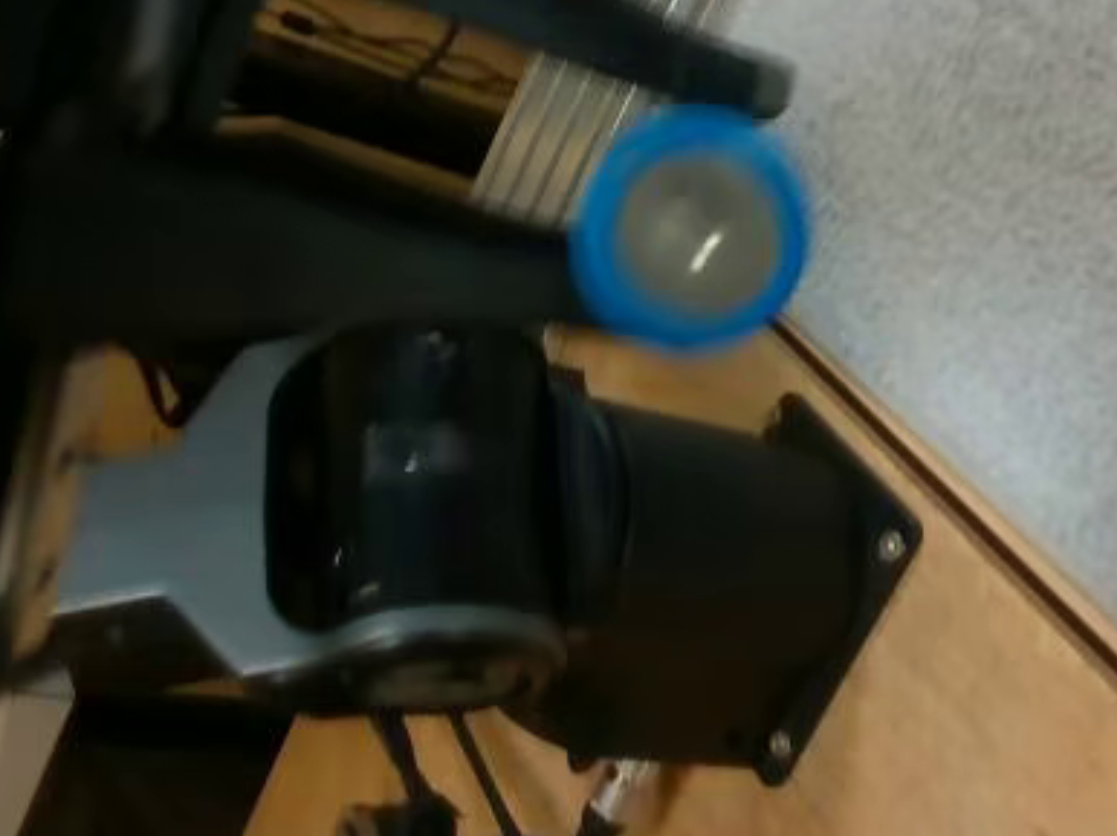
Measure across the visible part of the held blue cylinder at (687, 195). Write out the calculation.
True size ≈ 2.5 cm
Edge pixels: (687, 108), (687, 348)
Size in pixels = 348 − 108 = 240 px
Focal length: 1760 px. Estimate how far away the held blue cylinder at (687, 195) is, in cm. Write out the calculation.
Depth = focal length × true size ÷ size in pixels = 1760 × 2.5 ÷ 240 = 18.3 cm
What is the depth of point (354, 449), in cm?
42.9
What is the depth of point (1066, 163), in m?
0.466
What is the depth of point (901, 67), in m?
0.527
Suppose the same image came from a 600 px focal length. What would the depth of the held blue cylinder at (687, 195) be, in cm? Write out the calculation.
Depth = focal length × true size ÷ size in pixels = 600 × 2.5 ÷ 240 = 6.2 cm
